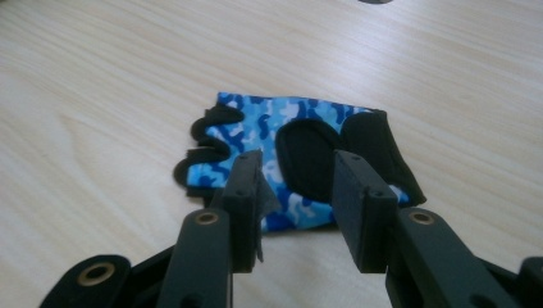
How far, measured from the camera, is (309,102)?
17.4 cm

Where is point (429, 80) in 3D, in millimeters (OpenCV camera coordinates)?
(117, -54, 205)

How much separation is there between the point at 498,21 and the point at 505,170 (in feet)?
0.545

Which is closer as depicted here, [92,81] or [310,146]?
[310,146]

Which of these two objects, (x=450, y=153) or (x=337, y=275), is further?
(x=450, y=153)

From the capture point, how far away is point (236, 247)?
0.241 ft

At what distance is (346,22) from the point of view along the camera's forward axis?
236 mm

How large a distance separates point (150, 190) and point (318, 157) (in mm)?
92

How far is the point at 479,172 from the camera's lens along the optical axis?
0.165 m

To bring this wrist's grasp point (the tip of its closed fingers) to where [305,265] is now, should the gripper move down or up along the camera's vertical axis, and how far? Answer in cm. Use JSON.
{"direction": "down", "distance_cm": 4.6}

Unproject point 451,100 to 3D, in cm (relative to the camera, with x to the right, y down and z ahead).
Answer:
(12.7, -3.7, 19.5)

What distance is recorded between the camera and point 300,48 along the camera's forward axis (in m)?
0.216

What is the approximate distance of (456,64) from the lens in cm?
21.5

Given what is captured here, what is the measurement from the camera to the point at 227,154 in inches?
5.98

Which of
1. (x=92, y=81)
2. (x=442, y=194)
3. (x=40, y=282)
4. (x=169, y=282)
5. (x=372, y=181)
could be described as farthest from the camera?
(x=92, y=81)

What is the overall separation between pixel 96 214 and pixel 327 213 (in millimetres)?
116

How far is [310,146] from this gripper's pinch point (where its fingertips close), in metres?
0.048

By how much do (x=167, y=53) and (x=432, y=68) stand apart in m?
0.200

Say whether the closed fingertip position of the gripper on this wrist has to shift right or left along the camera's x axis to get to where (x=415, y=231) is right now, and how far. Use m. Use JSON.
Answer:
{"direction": "right", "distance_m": 0.025}

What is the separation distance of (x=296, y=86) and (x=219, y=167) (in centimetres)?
8.4

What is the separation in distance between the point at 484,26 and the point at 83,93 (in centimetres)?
32.7

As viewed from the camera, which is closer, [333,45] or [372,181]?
[372,181]

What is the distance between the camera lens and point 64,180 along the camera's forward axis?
149 millimetres

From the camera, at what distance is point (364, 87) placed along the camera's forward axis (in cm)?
19.7

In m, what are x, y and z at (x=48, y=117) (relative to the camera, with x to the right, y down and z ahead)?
(-0.138, -0.022, 0.170)

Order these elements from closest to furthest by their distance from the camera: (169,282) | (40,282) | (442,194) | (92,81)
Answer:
(169,282) → (40,282) → (442,194) → (92,81)

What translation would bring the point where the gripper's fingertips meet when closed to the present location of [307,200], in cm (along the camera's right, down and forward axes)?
(0.9, 1.7, 2.6)
